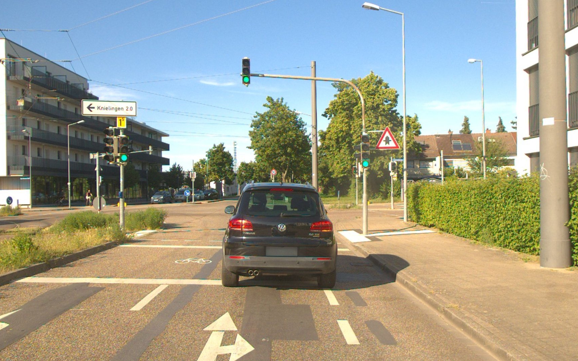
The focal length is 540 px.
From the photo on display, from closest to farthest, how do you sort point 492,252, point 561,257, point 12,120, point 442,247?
point 561,257 → point 492,252 → point 442,247 → point 12,120

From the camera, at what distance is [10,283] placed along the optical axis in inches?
340

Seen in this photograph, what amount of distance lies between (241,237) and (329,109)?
4450cm

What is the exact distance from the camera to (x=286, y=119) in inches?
2600

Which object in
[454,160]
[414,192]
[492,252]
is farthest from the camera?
[454,160]

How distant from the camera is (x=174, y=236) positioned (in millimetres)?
17746

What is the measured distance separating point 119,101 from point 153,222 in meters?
4.71

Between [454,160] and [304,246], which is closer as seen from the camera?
[304,246]

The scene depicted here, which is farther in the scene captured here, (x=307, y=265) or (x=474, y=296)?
(x=307, y=265)

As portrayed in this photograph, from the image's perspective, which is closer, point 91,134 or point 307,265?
point 307,265

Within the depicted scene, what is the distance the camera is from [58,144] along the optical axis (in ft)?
204

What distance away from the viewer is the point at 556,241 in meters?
9.65

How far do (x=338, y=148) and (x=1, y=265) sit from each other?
41406mm

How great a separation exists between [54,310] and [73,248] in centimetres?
557

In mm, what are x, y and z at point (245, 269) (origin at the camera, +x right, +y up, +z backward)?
(-631, -1220, -7851)

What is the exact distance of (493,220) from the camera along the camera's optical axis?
13.5m

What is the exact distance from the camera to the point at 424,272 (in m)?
9.63

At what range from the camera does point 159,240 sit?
16.3 m

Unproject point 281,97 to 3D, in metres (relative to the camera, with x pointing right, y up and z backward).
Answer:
(-0.90, 9.86, -67.94)

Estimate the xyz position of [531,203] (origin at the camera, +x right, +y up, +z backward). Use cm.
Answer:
(510, -45, -1140)

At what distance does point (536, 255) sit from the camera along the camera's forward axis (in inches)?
431

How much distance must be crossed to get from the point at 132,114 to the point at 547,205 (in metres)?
13.4

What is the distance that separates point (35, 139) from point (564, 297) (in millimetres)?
58884
